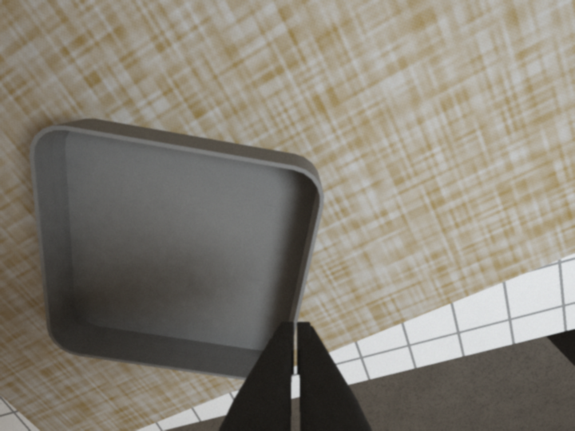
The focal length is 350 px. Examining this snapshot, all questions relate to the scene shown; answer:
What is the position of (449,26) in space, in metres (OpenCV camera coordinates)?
(0.086, -0.101, 0.189)

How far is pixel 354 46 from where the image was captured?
0.193 m

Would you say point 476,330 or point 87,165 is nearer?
point 87,165

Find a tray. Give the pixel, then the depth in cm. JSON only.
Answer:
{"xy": [170, 244], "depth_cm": 23.7}

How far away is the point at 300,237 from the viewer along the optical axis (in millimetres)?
233

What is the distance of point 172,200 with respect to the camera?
0.226 m

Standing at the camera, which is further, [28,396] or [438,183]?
[28,396]

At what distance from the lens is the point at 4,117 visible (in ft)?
0.693

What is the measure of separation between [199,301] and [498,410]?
1.268m

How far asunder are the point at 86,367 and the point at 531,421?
4.542 ft

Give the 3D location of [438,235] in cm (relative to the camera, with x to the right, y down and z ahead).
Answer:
(10.0, 1.3, 23.4)

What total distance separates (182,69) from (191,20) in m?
0.026

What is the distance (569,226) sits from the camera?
0.230m

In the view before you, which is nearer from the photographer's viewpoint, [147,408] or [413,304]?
[413,304]

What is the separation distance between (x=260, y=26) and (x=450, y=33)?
0.102m

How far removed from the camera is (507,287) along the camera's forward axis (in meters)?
0.249

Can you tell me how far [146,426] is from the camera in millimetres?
309

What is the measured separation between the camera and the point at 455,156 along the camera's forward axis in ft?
0.704
